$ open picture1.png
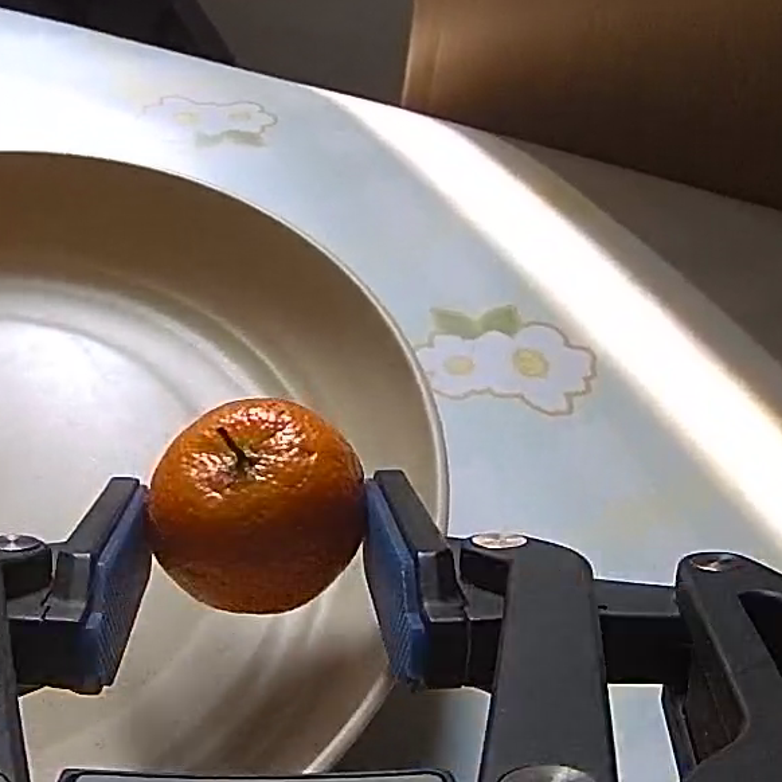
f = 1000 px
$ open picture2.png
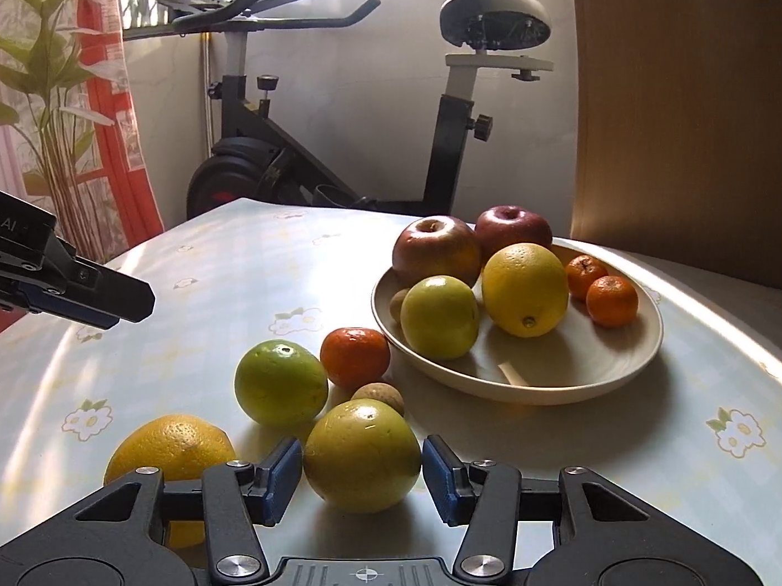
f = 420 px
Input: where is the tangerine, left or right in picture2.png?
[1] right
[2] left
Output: 1
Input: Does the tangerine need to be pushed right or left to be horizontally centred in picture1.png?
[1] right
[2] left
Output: 1
